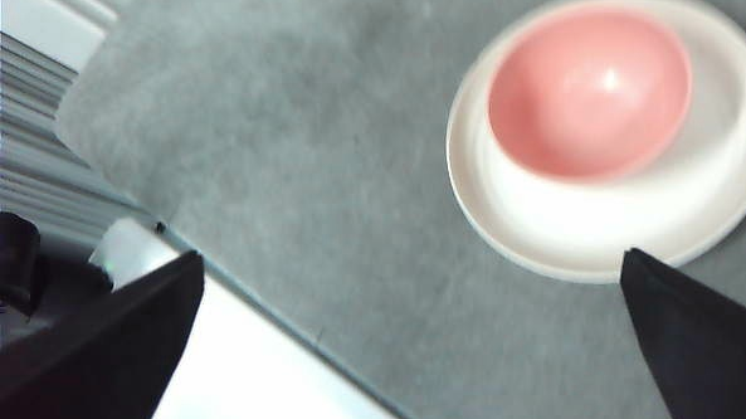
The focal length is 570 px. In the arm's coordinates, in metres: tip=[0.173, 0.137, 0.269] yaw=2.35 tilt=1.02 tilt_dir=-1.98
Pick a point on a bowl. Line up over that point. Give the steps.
Bowl: pixel (589, 88)
Spot straight below the gripper: (647, 395)
Error right in the picture ~ 0.002 m
Error up in the picture ~ 0.195 m
Picture right, in the arm's axes = (cos(yaw), sin(yaw)) = (cos(2.35), sin(2.35)) = (-0.703, 0.711)
Picture up, in the arm's axes = (-sin(yaw), cos(yaw)) = (-0.711, -0.703)
Move = error right * picture right + error up * picture up = 0.002 * (-0.703, 0.711) + 0.195 * (-0.711, -0.703) = (-0.140, -0.136) m
Goal = tip + move = (0.173, 0.137) + (-0.140, -0.136) = (0.033, 0.001) m
Distance to move = sqrt((-0.140)**2 + (-0.136)**2) = 0.195 m
Already lined up (within 0.02 m)? 0.195 >= 0.02, so no
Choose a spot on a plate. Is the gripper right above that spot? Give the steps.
Plate: pixel (605, 224)
Spot straight below the gripper: (647, 395)
Error right in the picture ~ -0.004 m
Error up in the picture ~ 0.095 m
Picture right, in the arm's axes = (cos(yaw), sin(yaw)) = (cos(2.35), sin(2.35)) = (-0.703, 0.711)
Picture up, in the arm's axes = (-sin(yaw), cos(yaw)) = (-0.711, -0.703)
Move = error right * picture right + error up * picture up = -0.004 * (-0.703, 0.711) + 0.095 * (-0.711, -0.703) = (-0.065, -0.070) m
Goal = tip + move = (0.173, 0.137) + (-0.065, -0.070) = (0.108, 0.067) m
Distance to move = sqrt((-0.065)**2 + (-0.070)**2) = 0.096 m
Lined up (within 0.02 m)? 0.096 >= 0.02, so no
